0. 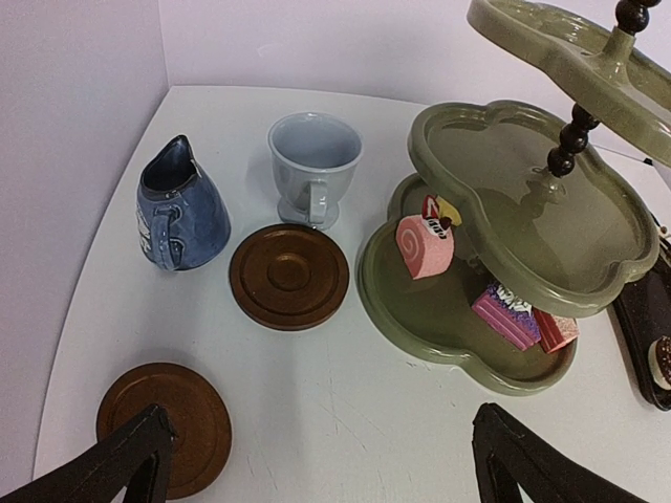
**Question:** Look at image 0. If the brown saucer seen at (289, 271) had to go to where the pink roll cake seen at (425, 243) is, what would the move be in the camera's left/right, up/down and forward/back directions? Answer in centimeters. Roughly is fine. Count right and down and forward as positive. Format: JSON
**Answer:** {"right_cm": 12, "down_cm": -3, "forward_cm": -2}

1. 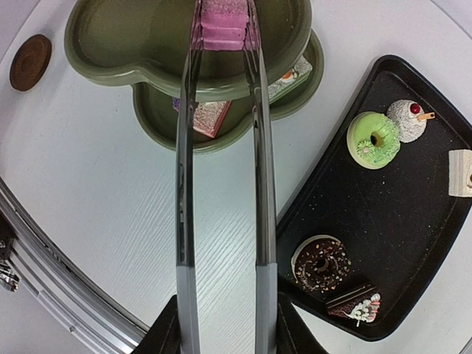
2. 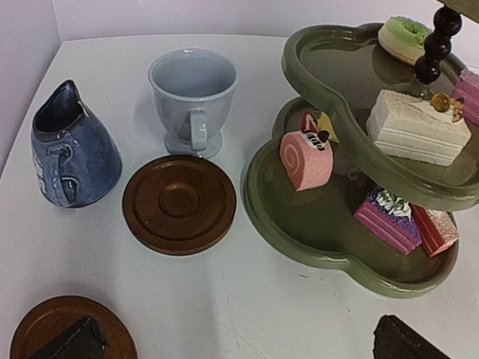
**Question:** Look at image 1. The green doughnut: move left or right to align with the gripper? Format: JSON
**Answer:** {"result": "left"}

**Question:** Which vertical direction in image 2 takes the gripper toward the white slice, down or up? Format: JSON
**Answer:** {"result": "up"}

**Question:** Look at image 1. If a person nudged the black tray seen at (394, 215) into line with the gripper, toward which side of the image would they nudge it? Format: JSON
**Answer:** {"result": "left"}

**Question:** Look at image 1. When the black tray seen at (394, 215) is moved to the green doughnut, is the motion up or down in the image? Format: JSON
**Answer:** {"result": "up"}

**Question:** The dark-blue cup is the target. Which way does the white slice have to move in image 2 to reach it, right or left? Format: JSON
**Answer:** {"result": "left"}

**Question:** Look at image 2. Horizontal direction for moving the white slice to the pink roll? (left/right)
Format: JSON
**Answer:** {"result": "left"}

